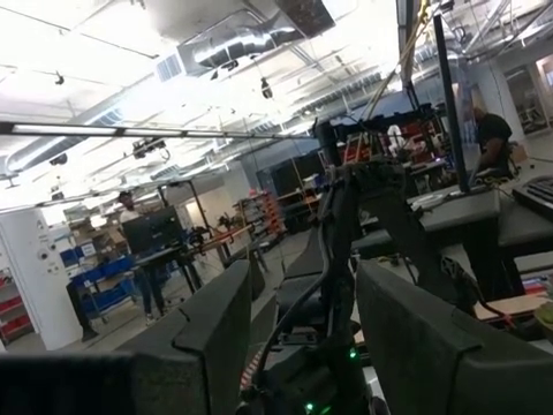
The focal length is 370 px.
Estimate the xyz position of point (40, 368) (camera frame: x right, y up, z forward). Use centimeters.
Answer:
(-2.2, -1.5, 3.4)

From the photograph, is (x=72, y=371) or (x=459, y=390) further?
(x=459, y=390)

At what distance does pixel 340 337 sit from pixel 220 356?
0.34 m

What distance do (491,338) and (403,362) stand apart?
0.02 m

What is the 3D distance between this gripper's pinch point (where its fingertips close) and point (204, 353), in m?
0.06

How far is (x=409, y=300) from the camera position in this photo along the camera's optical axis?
78 mm

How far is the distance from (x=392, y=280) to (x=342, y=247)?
14.49 inches

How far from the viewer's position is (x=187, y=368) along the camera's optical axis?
50mm

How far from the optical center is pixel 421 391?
0.07 meters

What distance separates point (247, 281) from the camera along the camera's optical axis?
9.5 cm

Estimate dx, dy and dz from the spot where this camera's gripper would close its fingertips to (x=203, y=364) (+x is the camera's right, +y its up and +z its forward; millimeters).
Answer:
(-19, -3, -54)

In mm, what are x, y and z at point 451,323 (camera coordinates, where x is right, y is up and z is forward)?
(32, -21, 68)

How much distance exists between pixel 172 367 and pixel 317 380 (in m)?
0.36

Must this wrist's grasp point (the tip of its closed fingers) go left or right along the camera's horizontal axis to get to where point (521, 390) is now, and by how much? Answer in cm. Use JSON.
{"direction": "right", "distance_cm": 2.2}

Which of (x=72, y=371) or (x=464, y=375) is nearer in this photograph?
(x=72, y=371)

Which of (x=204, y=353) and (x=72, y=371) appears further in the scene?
(x=204, y=353)

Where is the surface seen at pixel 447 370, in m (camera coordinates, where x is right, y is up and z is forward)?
(0.028, -0.026, 0.060)

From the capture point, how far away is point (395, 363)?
7.9cm

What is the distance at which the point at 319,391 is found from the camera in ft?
1.18

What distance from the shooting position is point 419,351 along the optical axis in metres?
0.07

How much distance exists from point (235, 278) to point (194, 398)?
4.0cm

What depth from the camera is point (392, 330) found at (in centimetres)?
8.0

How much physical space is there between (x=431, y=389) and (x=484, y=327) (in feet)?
0.05

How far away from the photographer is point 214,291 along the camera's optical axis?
8.2 centimetres
